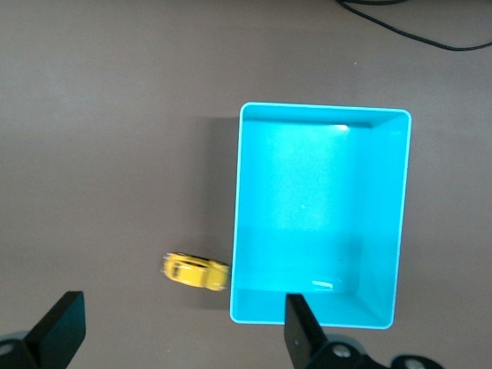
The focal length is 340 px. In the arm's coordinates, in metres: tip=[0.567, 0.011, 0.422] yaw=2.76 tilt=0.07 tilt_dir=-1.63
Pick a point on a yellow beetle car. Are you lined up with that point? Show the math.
Yellow beetle car: pixel (196, 272)
Going straight down, the gripper lands at: (208, 199)
Error right in the picture ≈ -0.021 m
Error up in the picture ≈ -0.117 m
Picture right, in the arm's axes = (cos(yaw), sin(yaw)) = (cos(2.76), sin(2.76)) = (-0.928, 0.372)
Picture up, in the arm's axes = (-sin(yaw), cos(yaw)) = (-0.372, -0.928)
Move = error right × picture right + error up × picture up = -0.021 × (-0.928, 0.372) + (-0.117) × (-0.372, -0.928) = (0.063, 0.101) m
Target = tip + move = (0.567, 0.011) + (0.063, 0.101) = (0.630, 0.112) m
Length of the move = √(0.063² + 0.101²) = 0.119 m
Lined up (within 0.02 m)? 0.119 ≥ 0.02, so no
